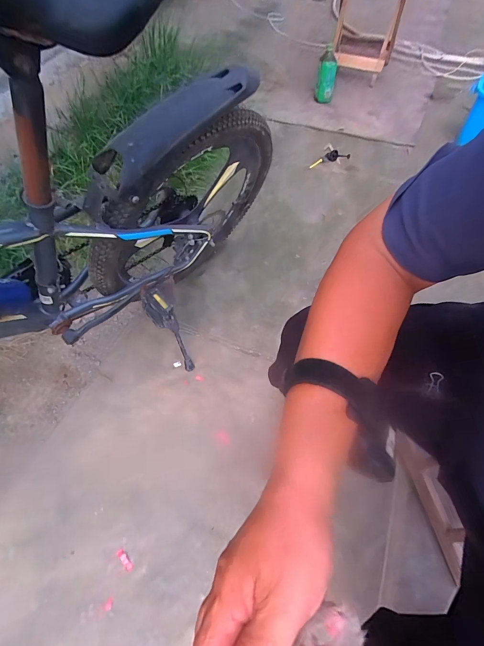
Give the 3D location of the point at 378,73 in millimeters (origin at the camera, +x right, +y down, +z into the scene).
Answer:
(644, -1179, 1489)

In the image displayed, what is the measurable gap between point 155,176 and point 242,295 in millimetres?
509

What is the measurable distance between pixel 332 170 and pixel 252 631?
1.34 meters

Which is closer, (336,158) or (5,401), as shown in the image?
(5,401)

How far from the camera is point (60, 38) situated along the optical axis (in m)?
0.26

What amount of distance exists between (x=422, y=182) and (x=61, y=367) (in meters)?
0.92

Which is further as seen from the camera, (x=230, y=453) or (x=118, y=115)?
(x=118, y=115)

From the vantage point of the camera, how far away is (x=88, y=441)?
2.397 ft

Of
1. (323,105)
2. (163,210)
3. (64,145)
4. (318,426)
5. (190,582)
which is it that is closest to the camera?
(318,426)

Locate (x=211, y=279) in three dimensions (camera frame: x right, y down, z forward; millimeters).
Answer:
(-95, -135, 983)

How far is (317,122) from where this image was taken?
1.39 meters

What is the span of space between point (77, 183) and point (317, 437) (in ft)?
3.80

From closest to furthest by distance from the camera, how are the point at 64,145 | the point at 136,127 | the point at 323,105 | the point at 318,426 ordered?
the point at 318,426
the point at 136,127
the point at 64,145
the point at 323,105

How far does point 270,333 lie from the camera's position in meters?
0.89

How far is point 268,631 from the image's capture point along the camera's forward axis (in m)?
0.17

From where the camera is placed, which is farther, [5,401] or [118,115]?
[118,115]

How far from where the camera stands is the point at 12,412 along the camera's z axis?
2.629ft

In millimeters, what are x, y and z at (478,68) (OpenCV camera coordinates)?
(1138, -1228, 1516)

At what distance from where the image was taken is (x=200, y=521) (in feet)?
2.22

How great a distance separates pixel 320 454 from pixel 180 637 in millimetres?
652

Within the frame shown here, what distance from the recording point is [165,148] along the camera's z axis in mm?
467

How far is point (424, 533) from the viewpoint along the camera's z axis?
659 millimetres

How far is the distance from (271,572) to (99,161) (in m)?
0.55
